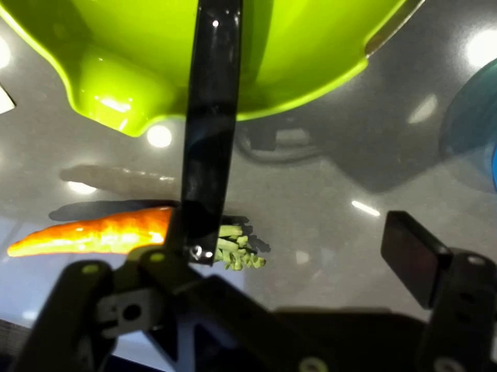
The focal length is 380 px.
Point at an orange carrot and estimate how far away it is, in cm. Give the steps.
Pixel: (114, 234)
Edge pixels: (88, 220), (93, 252)
Size in pixels = sqrt((93 - 88)^2 + (252 - 220)^2) = 32 px
Real size: about 2.6 cm
Distance = focal length * real size / size in pixels = 380 * 2.6 / 32 = 30.9 cm
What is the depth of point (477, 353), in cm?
7.2
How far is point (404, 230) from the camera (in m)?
0.146
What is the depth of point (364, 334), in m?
0.088
